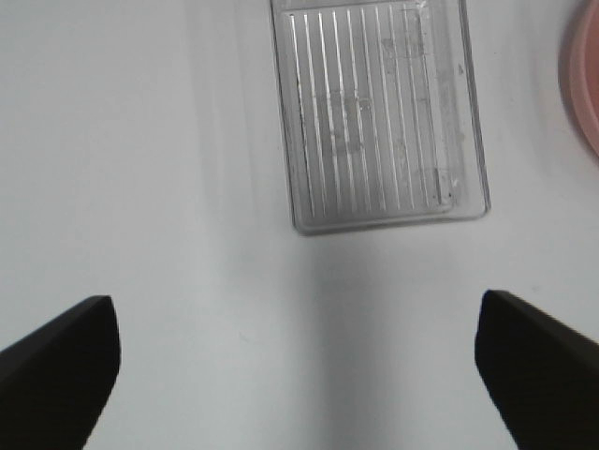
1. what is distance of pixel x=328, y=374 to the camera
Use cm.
34.5 cm
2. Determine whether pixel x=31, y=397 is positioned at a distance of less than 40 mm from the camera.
nope
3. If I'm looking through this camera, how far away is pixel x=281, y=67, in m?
0.360 m
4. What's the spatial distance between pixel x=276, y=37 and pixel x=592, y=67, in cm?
24.5 cm
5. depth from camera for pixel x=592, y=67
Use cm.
35.9 cm
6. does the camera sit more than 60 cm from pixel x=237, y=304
nope
